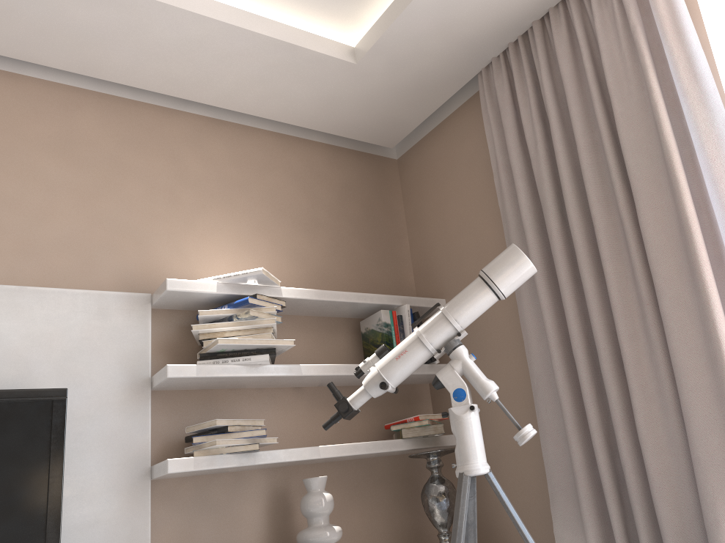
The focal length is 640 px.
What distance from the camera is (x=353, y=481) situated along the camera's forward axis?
2.85 metres

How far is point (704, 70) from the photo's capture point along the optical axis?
1.97 metres

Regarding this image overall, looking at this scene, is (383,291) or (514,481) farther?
(383,291)

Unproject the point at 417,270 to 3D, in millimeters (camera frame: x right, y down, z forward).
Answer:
(292, -4, 3401)

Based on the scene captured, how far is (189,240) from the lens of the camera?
2849 millimetres

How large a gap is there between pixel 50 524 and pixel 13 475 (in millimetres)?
184

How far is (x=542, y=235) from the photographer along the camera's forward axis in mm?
2520

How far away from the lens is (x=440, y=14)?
8.42 feet

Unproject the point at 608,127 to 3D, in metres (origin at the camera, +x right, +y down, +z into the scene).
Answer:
(0.89, -0.52, 2.24)

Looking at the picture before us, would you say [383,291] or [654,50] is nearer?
[654,50]

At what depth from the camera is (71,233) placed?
8.57 feet

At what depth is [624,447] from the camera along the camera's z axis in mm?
1998

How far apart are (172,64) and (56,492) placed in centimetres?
167

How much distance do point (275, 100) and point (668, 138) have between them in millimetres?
1774

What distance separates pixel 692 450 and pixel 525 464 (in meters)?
0.95

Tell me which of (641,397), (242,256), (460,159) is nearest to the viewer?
(641,397)

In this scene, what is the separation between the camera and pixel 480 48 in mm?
2791

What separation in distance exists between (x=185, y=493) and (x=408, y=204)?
5.97 ft

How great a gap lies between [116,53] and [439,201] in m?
1.59

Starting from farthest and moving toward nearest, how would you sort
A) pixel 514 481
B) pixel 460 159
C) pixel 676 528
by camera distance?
pixel 460 159 → pixel 514 481 → pixel 676 528

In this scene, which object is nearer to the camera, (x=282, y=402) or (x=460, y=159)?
(x=282, y=402)

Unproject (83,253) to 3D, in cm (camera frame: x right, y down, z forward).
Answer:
(-106, -7, 261)

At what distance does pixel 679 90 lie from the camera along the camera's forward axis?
6.59ft
